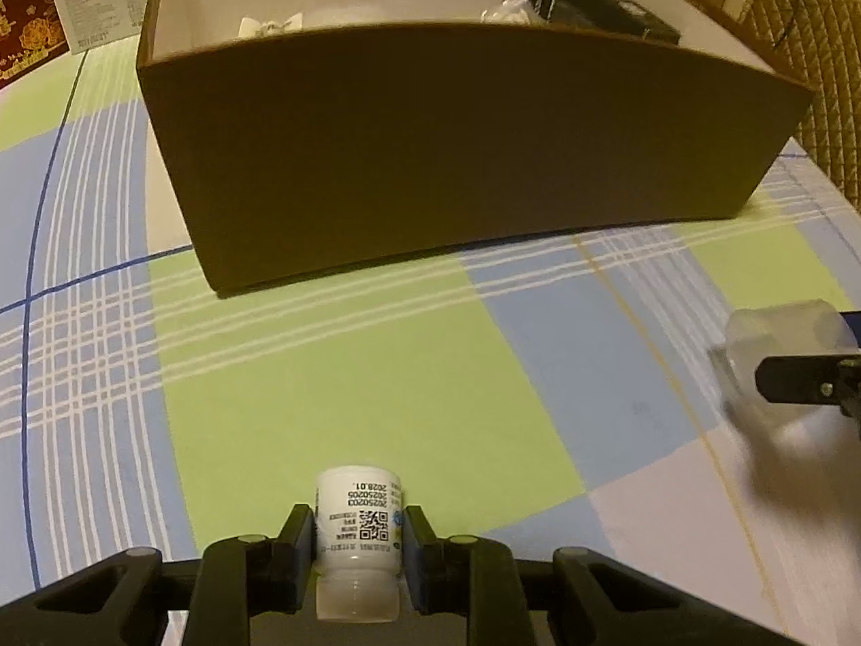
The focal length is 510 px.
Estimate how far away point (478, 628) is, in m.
0.070
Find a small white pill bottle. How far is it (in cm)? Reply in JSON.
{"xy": [360, 519], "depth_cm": 14.0}
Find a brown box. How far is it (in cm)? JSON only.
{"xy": [314, 150], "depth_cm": 16.3}
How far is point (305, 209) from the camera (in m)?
0.189
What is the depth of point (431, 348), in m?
0.213
